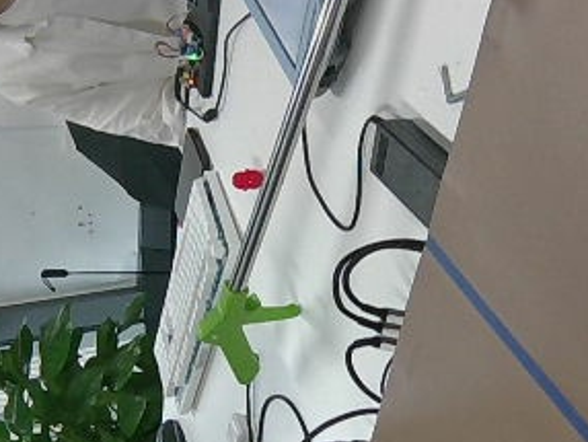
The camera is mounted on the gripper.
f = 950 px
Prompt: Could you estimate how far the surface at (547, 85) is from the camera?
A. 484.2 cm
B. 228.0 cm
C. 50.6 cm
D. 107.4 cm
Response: C.

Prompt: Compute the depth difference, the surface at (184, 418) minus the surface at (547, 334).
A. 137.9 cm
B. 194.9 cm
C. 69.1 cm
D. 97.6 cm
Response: D.

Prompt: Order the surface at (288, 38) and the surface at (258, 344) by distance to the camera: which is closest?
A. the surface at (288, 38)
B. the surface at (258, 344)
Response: A.

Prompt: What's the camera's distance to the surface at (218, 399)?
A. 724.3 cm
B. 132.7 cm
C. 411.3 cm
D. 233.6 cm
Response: B.

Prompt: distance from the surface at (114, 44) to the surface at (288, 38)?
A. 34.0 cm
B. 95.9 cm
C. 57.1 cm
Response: C.

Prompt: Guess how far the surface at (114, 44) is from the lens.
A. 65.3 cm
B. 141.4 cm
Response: B.

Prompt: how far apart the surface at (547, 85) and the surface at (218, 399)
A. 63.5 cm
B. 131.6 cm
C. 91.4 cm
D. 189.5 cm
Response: C.

